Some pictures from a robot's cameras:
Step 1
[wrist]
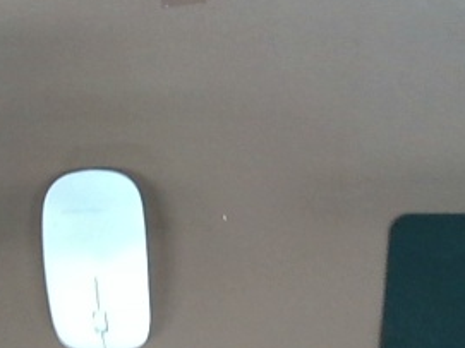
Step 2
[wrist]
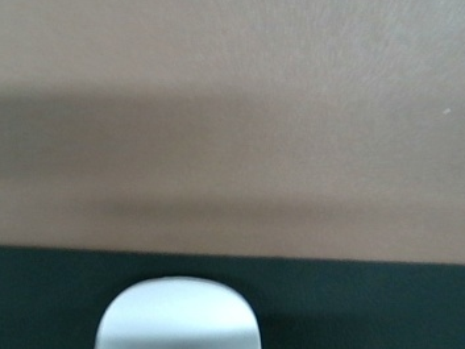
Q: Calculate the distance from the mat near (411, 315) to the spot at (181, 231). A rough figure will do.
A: About 0.09 m.
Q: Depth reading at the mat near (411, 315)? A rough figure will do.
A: About 0.19 m.
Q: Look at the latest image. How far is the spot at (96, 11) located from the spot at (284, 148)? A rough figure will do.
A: About 0.08 m.
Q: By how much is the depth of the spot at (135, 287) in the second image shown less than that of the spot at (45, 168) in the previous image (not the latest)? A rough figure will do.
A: 0.19 m.
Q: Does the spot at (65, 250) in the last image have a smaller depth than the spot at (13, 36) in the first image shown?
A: Yes.
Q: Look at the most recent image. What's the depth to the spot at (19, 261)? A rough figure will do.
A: About 0.18 m.
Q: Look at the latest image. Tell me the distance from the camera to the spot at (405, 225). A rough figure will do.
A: About 0.19 m.
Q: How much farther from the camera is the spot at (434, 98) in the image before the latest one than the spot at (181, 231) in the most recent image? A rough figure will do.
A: 0.19 m.
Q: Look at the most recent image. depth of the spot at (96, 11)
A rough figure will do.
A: About 0.17 m.
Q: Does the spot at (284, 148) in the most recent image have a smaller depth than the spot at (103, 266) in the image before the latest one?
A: Yes.
